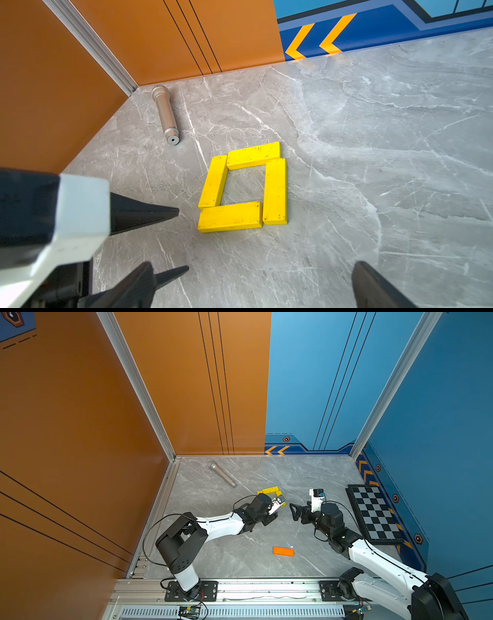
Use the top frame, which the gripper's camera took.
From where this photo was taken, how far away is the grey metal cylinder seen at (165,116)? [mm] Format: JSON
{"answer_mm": 483}
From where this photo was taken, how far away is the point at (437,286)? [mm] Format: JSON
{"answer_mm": 172}
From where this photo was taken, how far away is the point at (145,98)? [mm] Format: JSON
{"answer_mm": 658}
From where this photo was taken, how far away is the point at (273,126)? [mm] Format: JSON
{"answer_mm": 372}
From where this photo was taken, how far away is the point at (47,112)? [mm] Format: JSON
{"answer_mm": 599}
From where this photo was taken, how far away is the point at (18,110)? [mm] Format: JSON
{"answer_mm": 551}
